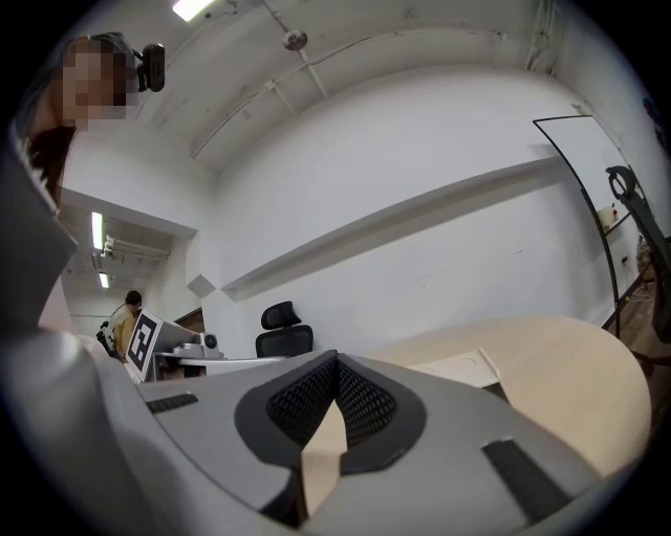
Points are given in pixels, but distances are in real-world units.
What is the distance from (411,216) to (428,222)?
11.1 centimetres

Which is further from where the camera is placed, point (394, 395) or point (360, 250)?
point (360, 250)

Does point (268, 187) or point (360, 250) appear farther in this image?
point (268, 187)

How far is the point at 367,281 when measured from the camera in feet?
3.159

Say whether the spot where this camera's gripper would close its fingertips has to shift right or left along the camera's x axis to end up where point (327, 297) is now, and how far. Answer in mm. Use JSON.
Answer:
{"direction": "left", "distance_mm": 57}

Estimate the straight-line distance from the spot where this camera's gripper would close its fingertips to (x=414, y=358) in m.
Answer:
0.648

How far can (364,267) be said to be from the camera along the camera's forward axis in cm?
98.0

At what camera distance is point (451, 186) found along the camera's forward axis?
0.734m

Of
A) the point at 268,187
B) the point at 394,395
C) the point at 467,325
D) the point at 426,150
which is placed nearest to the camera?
the point at 394,395

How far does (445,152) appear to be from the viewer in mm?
731

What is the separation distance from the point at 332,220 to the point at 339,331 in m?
0.701

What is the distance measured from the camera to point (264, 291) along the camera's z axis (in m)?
1.234

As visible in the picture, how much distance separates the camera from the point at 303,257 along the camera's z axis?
112.9cm

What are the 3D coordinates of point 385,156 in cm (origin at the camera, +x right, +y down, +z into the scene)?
(30.8, -72.6, 86.9)

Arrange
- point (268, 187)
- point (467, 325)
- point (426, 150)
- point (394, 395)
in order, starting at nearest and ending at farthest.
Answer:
point (394, 395) < point (467, 325) < point (426, 150) < point (268, 187)

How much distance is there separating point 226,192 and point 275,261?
1.185 metres

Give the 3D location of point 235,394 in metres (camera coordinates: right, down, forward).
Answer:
(-0.048, 0.059, 0.055)

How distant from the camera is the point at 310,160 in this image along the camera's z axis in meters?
1.071

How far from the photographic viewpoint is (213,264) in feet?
4.134

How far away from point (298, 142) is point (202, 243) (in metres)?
1.275

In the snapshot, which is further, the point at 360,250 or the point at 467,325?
the point at 360,250

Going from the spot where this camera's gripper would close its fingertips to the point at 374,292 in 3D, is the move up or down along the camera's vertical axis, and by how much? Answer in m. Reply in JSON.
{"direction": "down", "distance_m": 0.089}

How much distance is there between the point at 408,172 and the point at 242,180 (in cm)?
154.3

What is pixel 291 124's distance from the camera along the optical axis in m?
1.262

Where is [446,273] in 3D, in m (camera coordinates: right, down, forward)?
(0.626, 0.026, 0.808)

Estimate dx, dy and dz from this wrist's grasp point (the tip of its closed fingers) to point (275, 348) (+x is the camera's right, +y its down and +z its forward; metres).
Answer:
(-0.429, 0.503, 0.898)

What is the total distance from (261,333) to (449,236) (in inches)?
60.67
